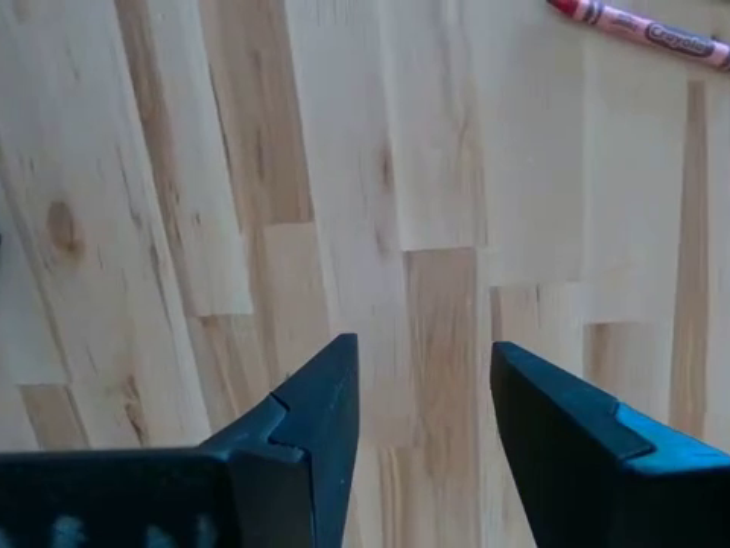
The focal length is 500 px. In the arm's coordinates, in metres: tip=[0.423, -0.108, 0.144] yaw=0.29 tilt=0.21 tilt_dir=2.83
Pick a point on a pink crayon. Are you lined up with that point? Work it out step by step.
Pink crayon: at (680, 43)
Going straight down, the gripper lands at: (462, 242)
Error right in the picture ≈ 0.090 m
Error up in the picture ≈ 0.091 m
Picture right, in the arm's axes = (cos(yaw), sin(yaw)) = (cos(0.29), sin(0.29)) = (0.958, 0.286)
Picture up, in the arm's axes = (-sin(yaw), cos(yaw)) = (-0.286, 0.958)
Move = error right · picture right + error up · picture up = 0.090 · (0.958, 0.286) + 0.091 · (-0.286, 0.958) = (0.060, 0.113) m
Goal = tip + move = (0.423, -0.108) + (0.060, 0.113) = (0.483, 0.005) m
Length of the move = √(0.060² + 0.113²) = 0.128 m
Lined up (within 0.02 m)? 0.128 ≥ 0.02, so no
